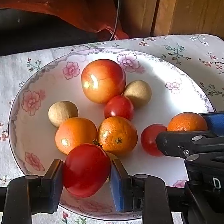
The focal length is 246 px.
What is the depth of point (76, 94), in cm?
24.4
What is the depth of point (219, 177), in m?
0.09
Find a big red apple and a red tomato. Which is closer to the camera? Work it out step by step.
Big red apple: at (104, 80), depth ≈ 21.5 cm
Red tomato: at (86, 175), depth ≈ 13.8 cm
Depths: 13.8 < 21.5
Closer: red tomato
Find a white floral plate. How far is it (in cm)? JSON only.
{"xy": [158, 75], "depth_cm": 24.6}
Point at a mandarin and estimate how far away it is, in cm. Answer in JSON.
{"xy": [187, 122], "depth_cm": 16.6}
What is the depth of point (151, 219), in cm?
6.9
